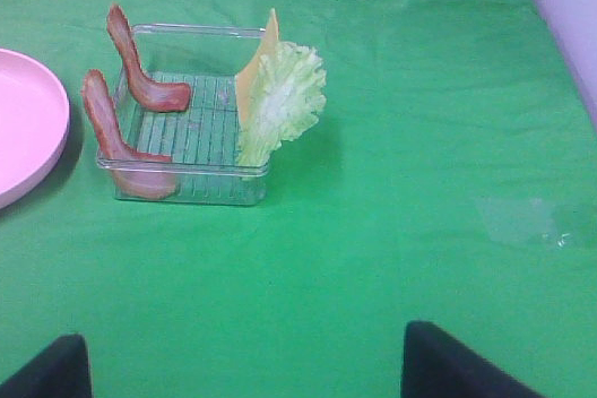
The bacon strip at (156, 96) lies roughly 44.5 centimeters from the fingertips.
